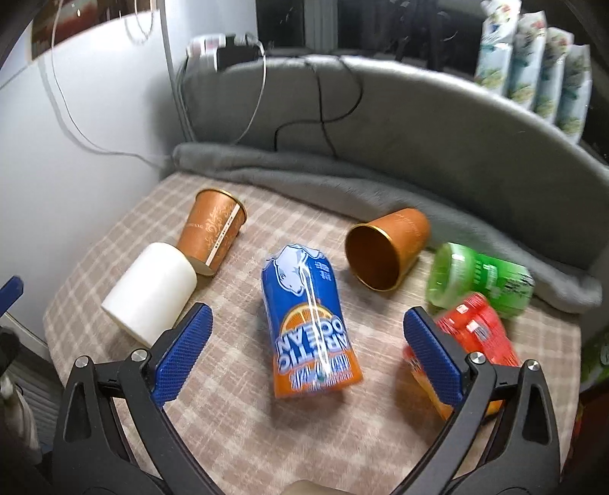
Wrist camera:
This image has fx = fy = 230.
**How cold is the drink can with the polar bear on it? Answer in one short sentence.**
I can't tell its temperature from a photo.

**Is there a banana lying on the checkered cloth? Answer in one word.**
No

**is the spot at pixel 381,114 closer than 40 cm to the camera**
yes

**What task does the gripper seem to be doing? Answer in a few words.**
Picking up cans and cups

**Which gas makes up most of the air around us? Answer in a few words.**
Nitrogen gas

